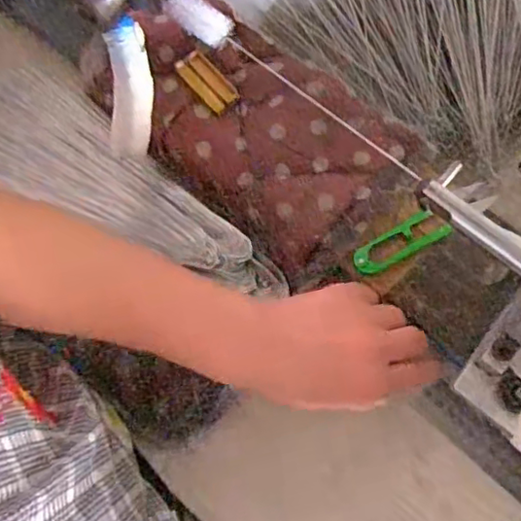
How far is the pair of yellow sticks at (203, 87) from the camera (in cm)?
45.9
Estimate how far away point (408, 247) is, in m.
0.42
